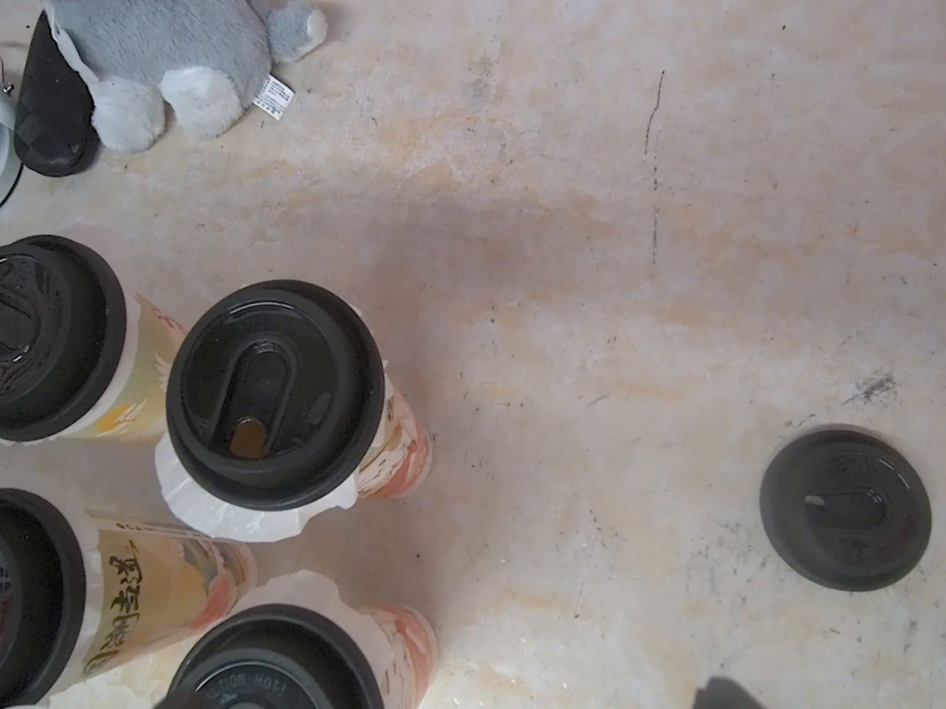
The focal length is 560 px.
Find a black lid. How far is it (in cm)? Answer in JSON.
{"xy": [276, 381], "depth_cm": 22.0}
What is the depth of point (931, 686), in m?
0.319
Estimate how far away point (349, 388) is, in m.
0.215
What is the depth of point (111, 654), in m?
0.265
